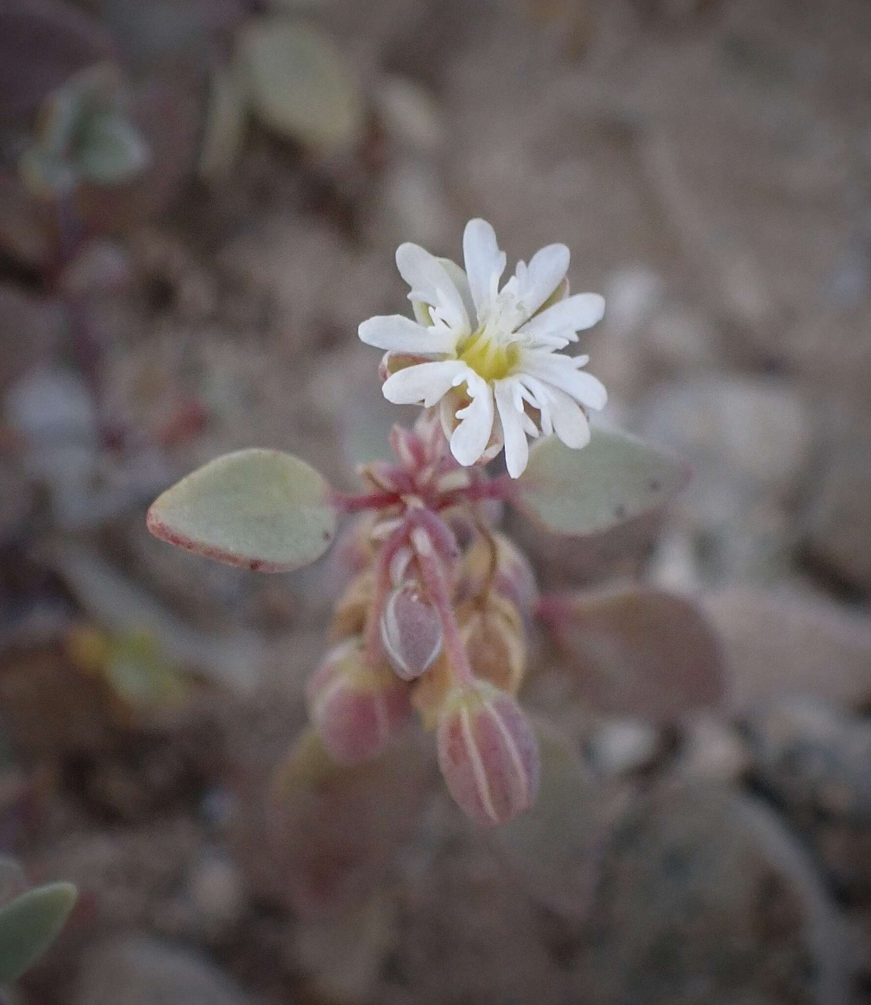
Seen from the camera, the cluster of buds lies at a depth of 65 mm.
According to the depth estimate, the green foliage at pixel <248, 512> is 66 mm from the camera.
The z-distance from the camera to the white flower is 64 mm.
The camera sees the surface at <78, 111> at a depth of 92 mm.
